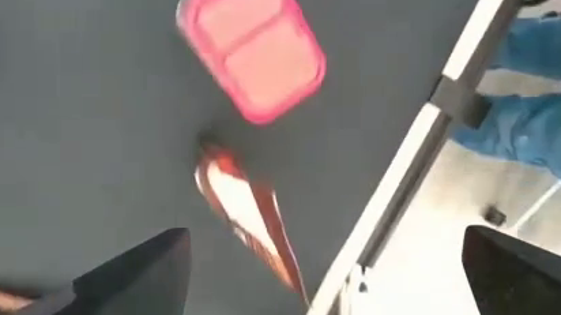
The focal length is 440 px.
Along the viewing direction, how far away is the surface at (x=489, y=169)?
(A) 466.6cm
(B) 877.8cm
(C) 248.1cm
(D) 131.9cm
D
depth of the surface at (x=450, y=304)
(A) 33.0cm
(B) 70.2cm
(C) 317.0cm
(D) 149.2cm
D
Tell me the distance from the viewpoint to the surface at (x=308, y=261).
(A) 20.5cm
(B) 11.6cm
(C) 6.6cm
(D) 36.1cm
D
